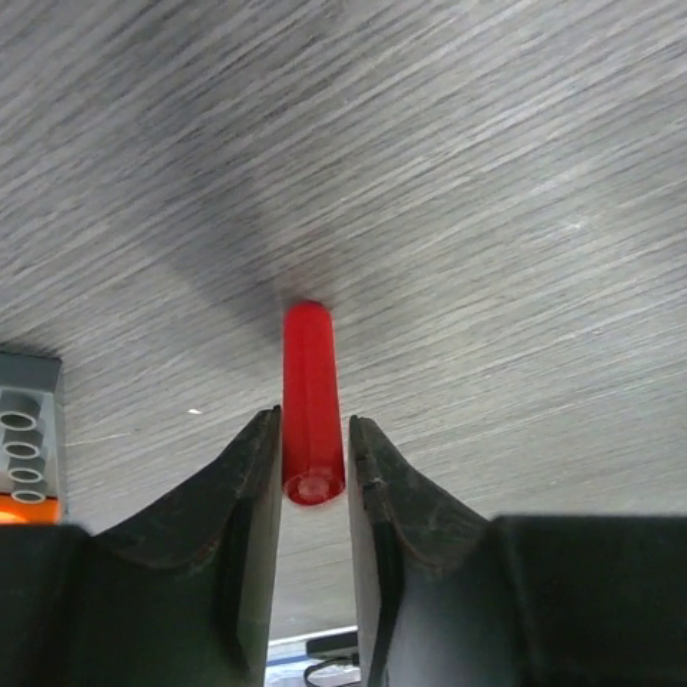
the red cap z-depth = 12.7 centimeters
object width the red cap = 1.1 centimeters
